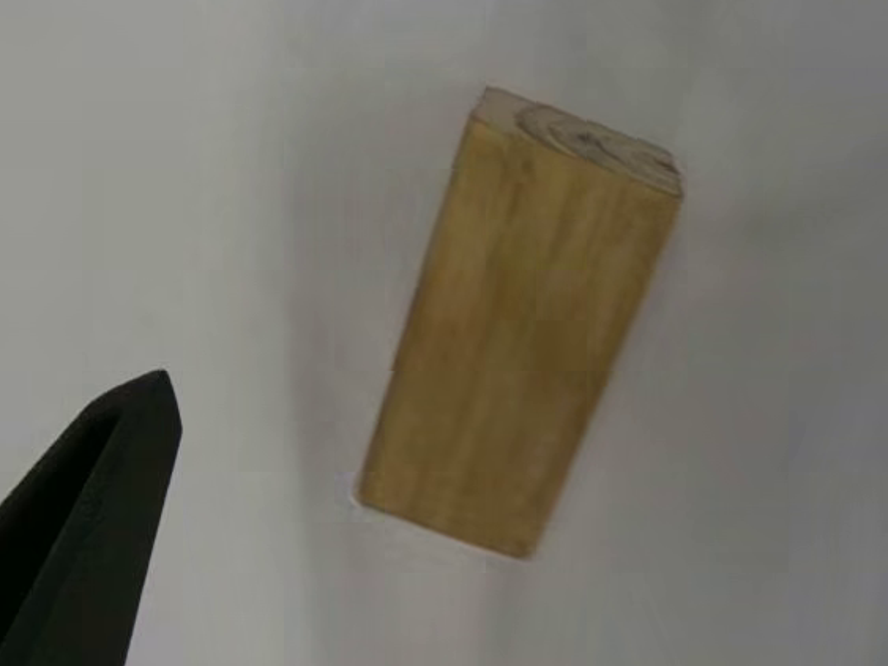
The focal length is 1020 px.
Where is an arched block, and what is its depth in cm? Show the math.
Pixel: (516, 324)
Edges: (414, 290), (614, 364)
Size in pixels = sqrt((614 - 414)^2 + (364 - 290)^2) = 213 px
Actual size ≈ 2.9 cm
Depth = focal length * actual size / size in pixels = 1020 * 2.9 / 213 = 13.9 cm
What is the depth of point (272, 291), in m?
0.172
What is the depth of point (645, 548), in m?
0.190
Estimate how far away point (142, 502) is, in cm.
11.1
